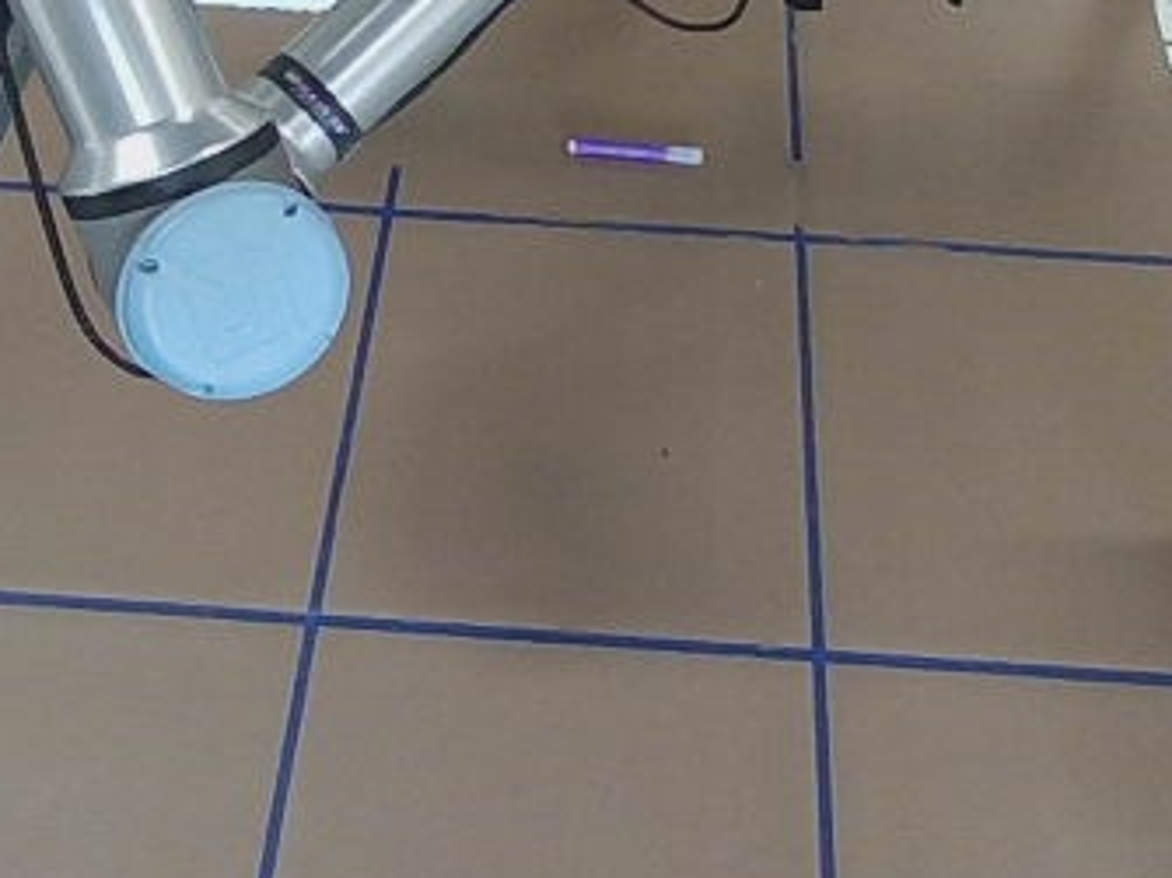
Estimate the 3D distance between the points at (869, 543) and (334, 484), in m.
0.447
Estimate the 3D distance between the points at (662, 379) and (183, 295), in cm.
59.1
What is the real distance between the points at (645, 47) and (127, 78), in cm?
81.6
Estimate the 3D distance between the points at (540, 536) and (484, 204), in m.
0.349
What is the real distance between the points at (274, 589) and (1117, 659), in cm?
66.6
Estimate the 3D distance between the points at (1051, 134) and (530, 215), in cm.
53.9
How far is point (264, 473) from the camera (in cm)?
109.7
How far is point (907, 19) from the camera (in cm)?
140.2
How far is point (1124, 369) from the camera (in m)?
1.155
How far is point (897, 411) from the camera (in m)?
1.134
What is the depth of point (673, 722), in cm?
98.0
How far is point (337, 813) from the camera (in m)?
0.942
